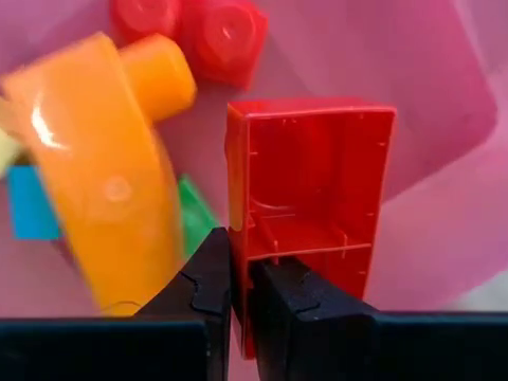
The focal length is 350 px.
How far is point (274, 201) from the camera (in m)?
0.102
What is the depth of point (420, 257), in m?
0.196
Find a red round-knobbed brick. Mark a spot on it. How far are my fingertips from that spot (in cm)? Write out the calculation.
Where the fingertips would meet: at (243, 248), depth ≈ 10.9 cm
Red round-knobbed brick: at (143, 17), depth ≈ 13.1 cm
Ahead = object depth - fingertip depth = 13.1 - 10.9 = 2.2 cm
Right of the fingertips ≈ -3.6 cm
Down from the fingertips ≈ -8.4 cm
Straight-line distance = √(ahead² + right² + down²) = √(2.2² + (-3.6)² + (-8.4)²) = 9.4 cm
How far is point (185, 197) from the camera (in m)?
0.163
